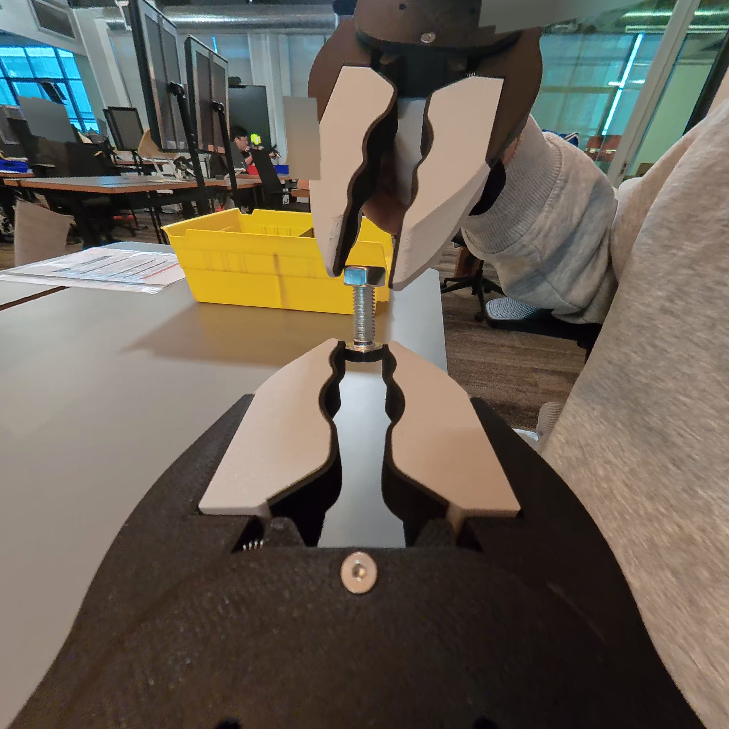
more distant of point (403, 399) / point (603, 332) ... point (603, 332)
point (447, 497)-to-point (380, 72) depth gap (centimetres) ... 7.1
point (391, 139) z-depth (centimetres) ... 13.9
